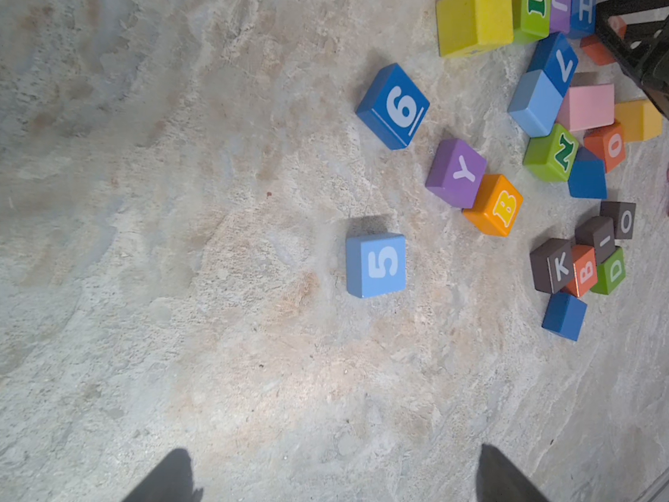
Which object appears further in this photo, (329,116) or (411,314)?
(411,314)

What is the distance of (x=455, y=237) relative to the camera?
10.15 inches

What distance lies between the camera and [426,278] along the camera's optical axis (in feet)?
0.820

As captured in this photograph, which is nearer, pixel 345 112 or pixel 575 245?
pixel 345 112

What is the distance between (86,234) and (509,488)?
15.9 cm

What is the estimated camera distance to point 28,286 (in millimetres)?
149

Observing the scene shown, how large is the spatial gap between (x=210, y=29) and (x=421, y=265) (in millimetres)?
164

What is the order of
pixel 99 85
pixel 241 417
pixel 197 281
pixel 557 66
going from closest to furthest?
pixel 99 85, pixel 197 281, pixel 241 417, pixel 557 66

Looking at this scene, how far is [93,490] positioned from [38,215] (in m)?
0.108

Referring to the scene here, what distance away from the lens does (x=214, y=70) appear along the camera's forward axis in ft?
0.559

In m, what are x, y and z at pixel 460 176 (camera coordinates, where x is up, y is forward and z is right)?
(0.041, 0.232, 0.074)

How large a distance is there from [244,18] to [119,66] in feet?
0.184

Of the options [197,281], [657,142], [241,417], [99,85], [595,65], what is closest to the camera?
[99,85]

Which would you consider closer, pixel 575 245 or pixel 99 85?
pixel 99 85

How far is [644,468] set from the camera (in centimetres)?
46.3

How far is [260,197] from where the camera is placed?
18.9 centimetres

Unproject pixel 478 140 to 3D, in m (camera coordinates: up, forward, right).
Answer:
(0.068, 0.256, 0.094)

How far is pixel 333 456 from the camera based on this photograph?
0.761 ft

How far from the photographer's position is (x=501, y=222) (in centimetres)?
25.0

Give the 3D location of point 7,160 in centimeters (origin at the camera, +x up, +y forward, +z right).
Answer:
(3.0, 14.1, -11.5)

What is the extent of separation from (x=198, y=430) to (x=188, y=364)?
0.031 m

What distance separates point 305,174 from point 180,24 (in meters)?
0.080

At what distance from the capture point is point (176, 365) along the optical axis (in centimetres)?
18.0
